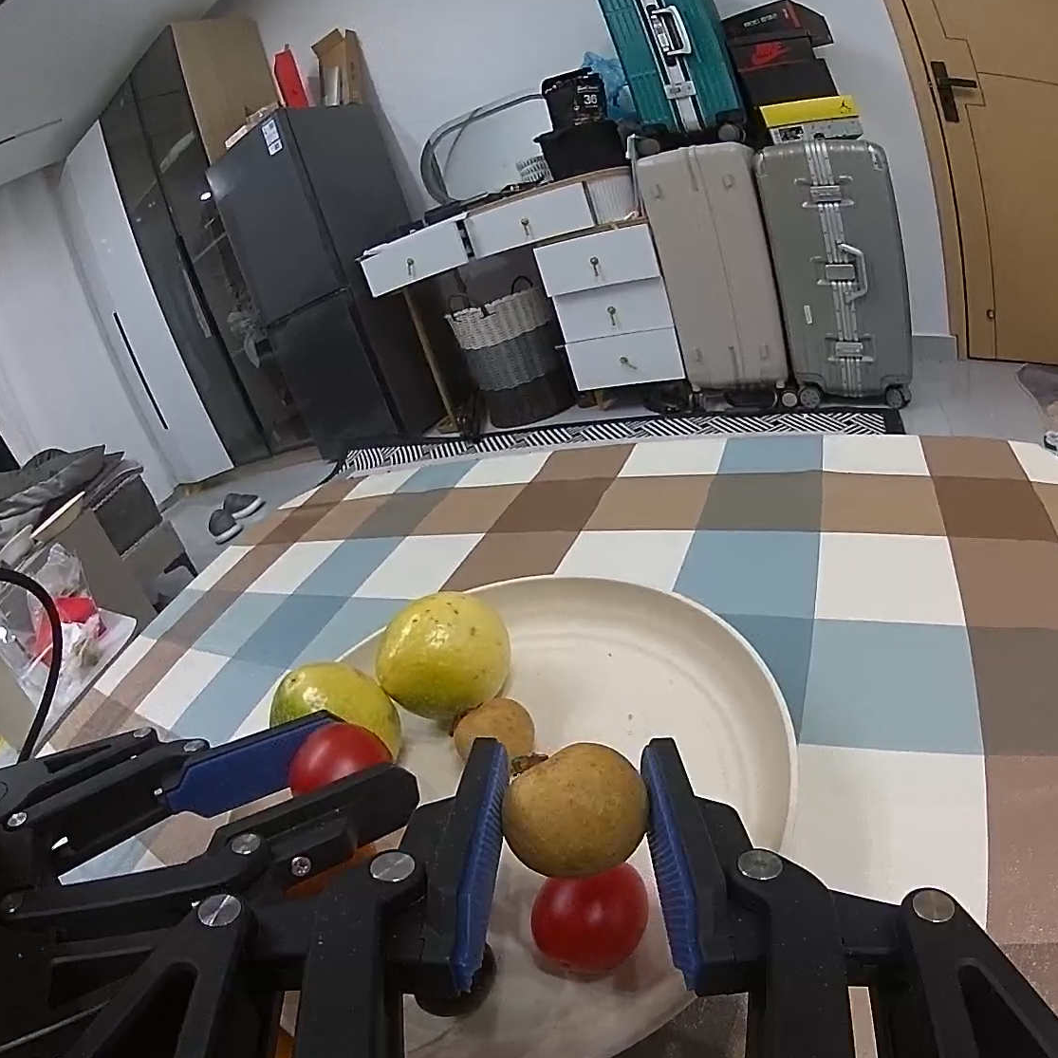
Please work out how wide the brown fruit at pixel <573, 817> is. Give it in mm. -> 28 mm or so.
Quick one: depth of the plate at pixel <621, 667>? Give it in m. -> It's about 0.223 m away.
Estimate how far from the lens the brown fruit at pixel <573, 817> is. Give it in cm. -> Roughly 10.1 cm.
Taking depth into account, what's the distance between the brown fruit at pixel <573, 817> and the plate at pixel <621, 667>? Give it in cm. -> The distance is about 12.4 cm.
